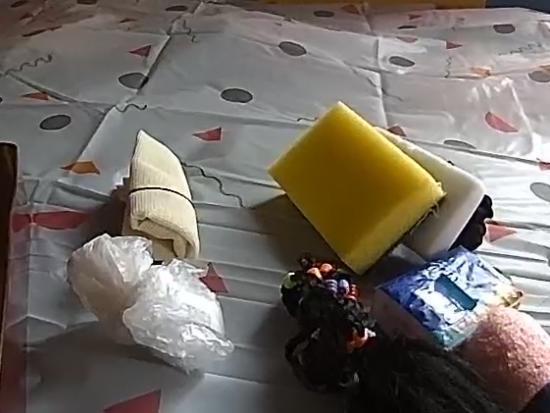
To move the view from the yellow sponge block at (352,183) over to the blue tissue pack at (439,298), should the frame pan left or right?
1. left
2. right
2
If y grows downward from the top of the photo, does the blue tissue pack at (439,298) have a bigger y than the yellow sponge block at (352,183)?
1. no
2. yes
2
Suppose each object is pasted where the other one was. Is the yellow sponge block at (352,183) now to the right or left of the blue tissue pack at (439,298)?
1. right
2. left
1
